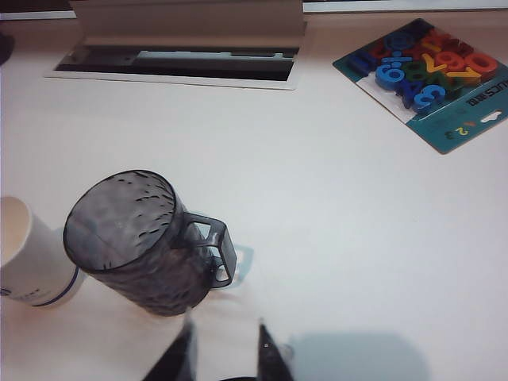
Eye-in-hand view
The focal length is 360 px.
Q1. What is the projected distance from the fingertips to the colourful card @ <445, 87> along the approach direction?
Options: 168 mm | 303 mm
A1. 303 mm

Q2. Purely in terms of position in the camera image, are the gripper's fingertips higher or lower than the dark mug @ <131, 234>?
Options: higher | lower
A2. lower

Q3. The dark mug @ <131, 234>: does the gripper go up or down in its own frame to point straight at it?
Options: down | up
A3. down

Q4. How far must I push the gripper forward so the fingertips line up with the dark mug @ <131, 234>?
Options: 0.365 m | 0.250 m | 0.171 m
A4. 0.171 m

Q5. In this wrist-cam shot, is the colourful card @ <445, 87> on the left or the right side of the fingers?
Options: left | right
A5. right

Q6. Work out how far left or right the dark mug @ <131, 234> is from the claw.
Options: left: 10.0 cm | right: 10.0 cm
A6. left: 10.0 cm

